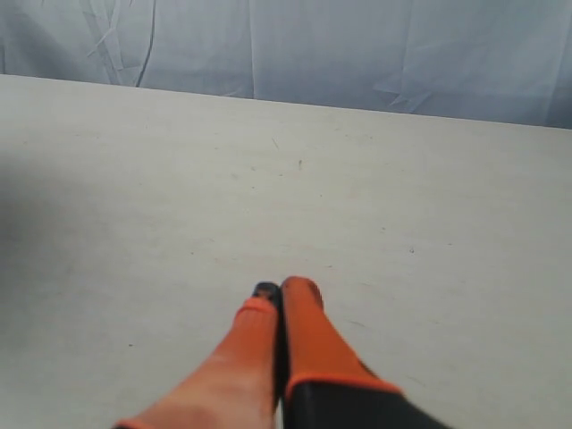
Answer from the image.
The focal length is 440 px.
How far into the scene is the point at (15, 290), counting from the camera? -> 362 mm
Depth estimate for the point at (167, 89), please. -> 789 mm
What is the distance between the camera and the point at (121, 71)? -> 789 mm
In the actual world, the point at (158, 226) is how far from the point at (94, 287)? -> 89 mm
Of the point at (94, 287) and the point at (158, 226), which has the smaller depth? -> The point at (94, 287)
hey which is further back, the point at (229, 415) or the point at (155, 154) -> The point at (155, 154)
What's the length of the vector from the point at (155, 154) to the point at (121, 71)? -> 315 mm
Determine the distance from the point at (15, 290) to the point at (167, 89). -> 503 mm
